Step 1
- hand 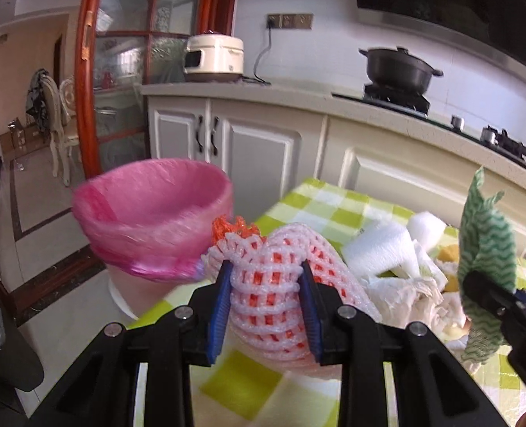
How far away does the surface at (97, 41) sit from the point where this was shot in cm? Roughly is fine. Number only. 62
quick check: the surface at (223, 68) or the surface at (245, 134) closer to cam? surface at (245, 134)
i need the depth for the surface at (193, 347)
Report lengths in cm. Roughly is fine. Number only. 6
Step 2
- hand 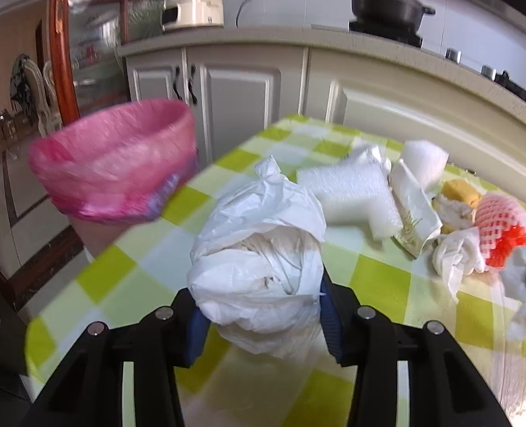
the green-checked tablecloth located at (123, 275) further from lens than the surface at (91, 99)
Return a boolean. False
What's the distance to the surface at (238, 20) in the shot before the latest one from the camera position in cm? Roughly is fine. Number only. 103
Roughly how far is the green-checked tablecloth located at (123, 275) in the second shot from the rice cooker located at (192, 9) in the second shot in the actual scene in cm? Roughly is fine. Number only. 99
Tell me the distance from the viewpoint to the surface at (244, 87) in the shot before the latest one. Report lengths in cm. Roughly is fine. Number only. 57
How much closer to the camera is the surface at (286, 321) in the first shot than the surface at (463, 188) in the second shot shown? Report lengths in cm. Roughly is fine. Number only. 15
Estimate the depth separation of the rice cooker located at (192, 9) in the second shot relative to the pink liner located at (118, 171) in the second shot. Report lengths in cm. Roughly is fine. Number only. 47
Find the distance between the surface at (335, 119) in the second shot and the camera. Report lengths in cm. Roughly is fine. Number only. 49
